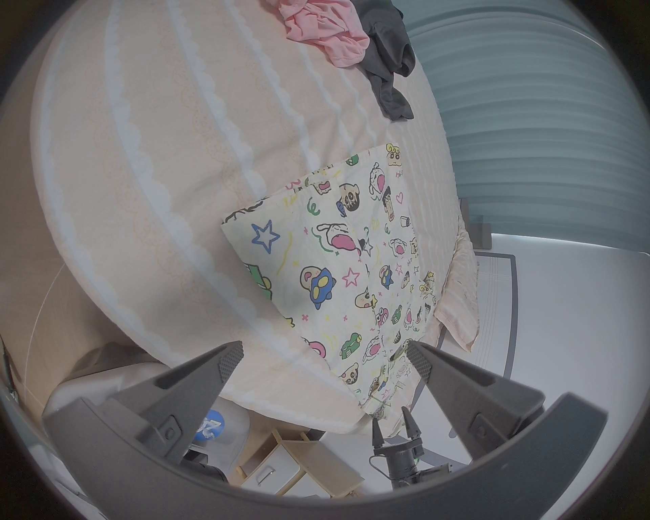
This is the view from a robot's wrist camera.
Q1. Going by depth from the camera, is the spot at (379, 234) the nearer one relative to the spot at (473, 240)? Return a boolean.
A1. true

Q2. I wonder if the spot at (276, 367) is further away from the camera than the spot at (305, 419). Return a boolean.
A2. false

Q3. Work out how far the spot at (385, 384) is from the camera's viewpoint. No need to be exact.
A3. 319 mm

